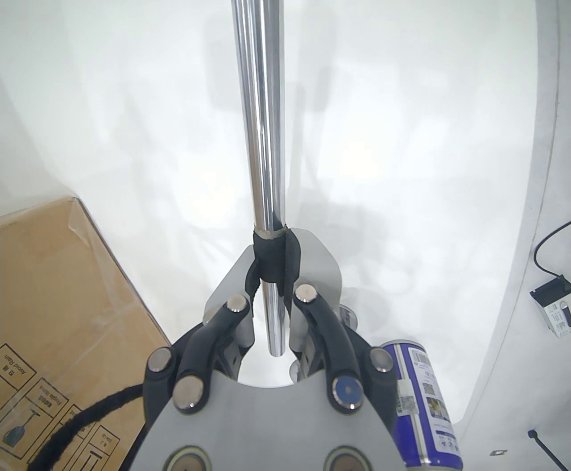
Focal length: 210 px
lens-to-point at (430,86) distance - 101 millimetres
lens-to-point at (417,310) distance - 171 millimetres
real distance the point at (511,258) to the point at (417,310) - 74 millimetres
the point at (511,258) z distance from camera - 136 millimetres
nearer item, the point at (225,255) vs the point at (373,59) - the point at (373,59)
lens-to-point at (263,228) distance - 108 millimetres
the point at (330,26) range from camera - 97 millimetres
